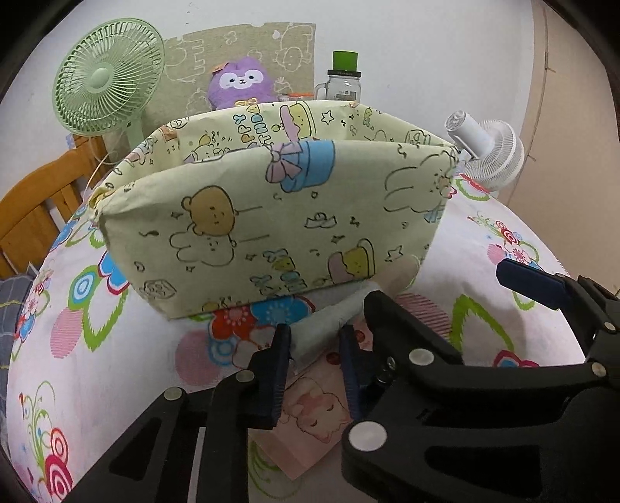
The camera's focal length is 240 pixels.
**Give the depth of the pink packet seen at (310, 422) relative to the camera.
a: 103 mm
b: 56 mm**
a

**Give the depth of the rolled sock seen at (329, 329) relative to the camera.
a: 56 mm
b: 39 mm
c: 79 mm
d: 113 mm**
d

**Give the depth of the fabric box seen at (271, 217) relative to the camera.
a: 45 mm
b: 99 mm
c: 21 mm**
b

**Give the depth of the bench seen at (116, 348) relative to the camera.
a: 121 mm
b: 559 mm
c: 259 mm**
a

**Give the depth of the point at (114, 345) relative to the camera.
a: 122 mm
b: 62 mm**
a

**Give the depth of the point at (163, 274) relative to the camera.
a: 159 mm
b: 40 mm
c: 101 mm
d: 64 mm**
c

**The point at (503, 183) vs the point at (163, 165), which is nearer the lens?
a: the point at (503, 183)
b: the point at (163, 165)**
b

